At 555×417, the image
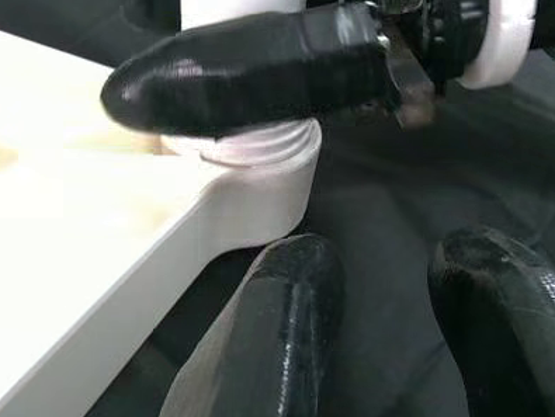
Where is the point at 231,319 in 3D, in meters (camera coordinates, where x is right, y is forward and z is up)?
(-0.006, 0.073, -0.014)

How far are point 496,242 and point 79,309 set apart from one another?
88 millimetres

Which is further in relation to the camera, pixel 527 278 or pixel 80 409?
pixel 80 409

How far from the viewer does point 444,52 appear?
0.459ft

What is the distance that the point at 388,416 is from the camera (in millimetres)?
141

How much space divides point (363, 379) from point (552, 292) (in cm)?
8.9

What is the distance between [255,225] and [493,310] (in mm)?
110

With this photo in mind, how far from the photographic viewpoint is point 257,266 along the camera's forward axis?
90 mm

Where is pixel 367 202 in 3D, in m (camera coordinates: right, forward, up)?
(0.033, 0.206, 0.002)

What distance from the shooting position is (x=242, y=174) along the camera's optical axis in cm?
15.9

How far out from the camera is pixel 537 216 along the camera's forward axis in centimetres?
20.6

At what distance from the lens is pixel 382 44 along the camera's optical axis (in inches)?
4.83

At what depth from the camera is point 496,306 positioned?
0.068m

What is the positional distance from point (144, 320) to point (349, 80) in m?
0.079

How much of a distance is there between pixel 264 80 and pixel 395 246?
0.296 feet

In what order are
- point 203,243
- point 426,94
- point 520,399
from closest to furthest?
point 520,399
point 426,94
point 203,243

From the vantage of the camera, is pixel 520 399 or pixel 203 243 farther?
pixel 203 243

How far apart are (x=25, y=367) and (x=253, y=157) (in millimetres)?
74

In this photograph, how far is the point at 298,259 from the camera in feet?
0.279

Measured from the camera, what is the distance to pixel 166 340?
0.161 metres

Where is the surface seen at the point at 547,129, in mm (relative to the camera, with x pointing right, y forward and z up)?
(121, 245, 35)

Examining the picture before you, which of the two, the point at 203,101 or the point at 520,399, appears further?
the point at 203,101

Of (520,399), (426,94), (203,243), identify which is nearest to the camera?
(520,399)
